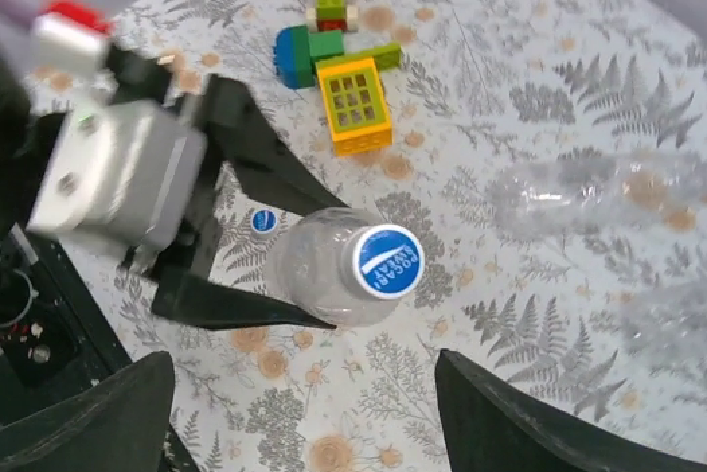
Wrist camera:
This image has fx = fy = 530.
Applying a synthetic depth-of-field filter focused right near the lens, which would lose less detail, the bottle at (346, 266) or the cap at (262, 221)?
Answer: the bottle
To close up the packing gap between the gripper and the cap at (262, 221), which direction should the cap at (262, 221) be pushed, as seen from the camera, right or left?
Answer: right
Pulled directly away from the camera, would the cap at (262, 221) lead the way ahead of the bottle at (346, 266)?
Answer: yes
